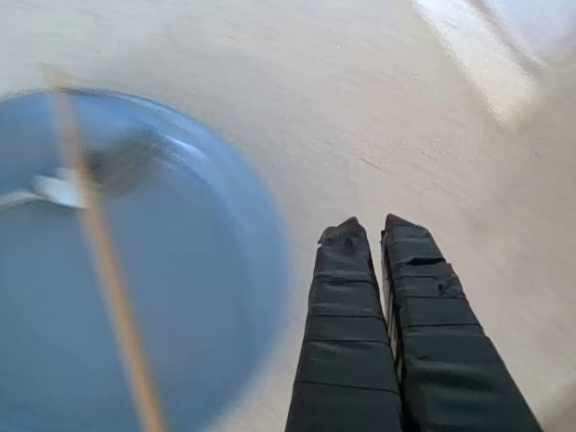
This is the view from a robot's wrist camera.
Give me the range from the camera to the pale-blue round plate @ [17, 342]. Answer in inches.
Answer: 12.1 inches
Between the pale-blue round plate @ [17, 342] and the tabletop @ [333, 44], how far is it (inches)?
Answer: 11.3 inches
What depth would a depth sensor at the camera report for the tabletop @ [333, 44] (inches)?
Answer: 17.5 inches
Check whether the distance from the camera to the spot at pixel [104, 129] is below 20 inches.
Answer: yep
what's the real distance the spot at pixel [272, 292] to the spot at pixel [89, 328]
Answer in inches.
Answer: 3.9 inches
distance from camera to the spot at pixel [301, 255] (inches)?
Answer: 14.2 inches
The spot at pixel [89, 328] is how far from the camera (inches)?
Answer: 12.5 inches
Please tell me the depth of the spot at pixel [167, 330] as seen from the camera. Answer in inches.
Answer: 12.6 inches
